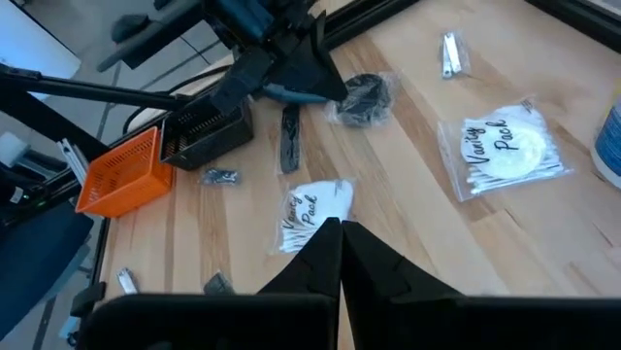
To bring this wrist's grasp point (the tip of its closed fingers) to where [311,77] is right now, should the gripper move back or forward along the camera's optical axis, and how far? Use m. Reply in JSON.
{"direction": "forward", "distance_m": 0.180}

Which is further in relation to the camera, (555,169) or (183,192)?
(183,192)

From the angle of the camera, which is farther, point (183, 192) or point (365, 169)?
point (183, 192)

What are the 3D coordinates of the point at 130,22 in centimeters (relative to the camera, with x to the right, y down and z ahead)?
(-46.4, -39.4, 80.4)

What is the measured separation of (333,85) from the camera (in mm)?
299

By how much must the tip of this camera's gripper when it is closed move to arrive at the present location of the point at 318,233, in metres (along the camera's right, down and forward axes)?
(-0.008, -0.002, -0.020)

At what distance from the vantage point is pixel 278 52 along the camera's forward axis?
0.262 metres

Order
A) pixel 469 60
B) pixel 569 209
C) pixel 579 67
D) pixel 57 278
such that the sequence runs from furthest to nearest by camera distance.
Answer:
pixel 57 278 > pixel 469 60 > pixel 579 67 > pixel 569 209

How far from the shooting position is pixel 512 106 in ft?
1.053

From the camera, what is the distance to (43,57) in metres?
3.282

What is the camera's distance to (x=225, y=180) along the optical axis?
470 mm

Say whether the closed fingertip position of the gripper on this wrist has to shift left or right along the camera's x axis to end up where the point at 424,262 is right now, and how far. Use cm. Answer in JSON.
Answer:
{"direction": "right", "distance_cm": 9.8}

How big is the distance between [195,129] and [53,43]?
158.72 inches

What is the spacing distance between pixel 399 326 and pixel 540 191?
0.310 m

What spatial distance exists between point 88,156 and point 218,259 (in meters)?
0.360

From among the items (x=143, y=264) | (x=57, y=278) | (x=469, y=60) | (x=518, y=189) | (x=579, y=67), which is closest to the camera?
(x=518, y=189)

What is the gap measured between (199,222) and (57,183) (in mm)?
435

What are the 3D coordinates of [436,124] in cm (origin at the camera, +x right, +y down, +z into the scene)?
(15.0, -6.1, 37.6)

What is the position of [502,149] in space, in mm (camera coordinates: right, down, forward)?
(185, -26, 303)

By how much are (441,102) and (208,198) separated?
0.349 m

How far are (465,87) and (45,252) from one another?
143.7 centimetres

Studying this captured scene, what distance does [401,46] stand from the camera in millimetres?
476

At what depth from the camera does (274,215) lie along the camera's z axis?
404mm

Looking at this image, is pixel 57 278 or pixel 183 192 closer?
pixel 183 192

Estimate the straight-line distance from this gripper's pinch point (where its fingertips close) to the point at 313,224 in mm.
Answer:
245

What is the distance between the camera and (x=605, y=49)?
33.9 cm

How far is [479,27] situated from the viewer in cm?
43.0
